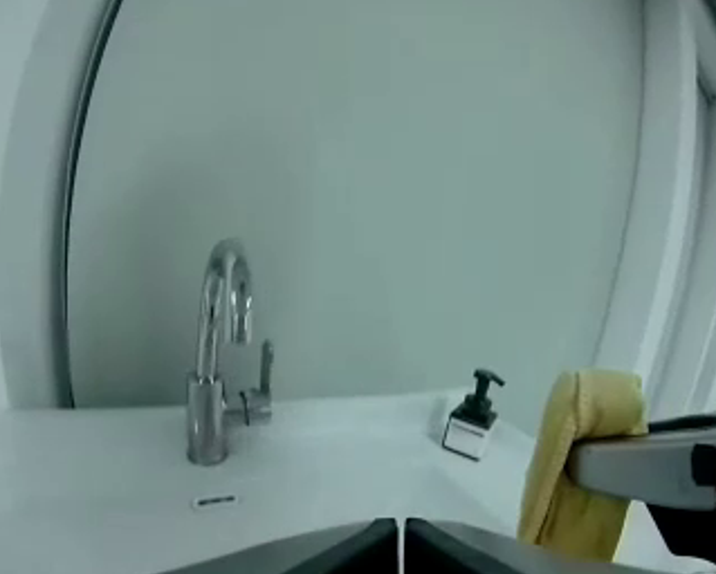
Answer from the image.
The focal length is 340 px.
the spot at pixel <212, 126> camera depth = 20.9 inches
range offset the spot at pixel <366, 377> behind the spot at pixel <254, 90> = 6.2 inches
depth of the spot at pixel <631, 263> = 43.0 inches
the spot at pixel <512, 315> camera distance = 34.5 inches
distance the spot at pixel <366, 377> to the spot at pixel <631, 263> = 45.2 inches
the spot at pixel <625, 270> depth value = 43.7 inches
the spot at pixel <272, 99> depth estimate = 22.1 inches
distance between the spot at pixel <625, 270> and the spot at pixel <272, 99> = 52.0 inches
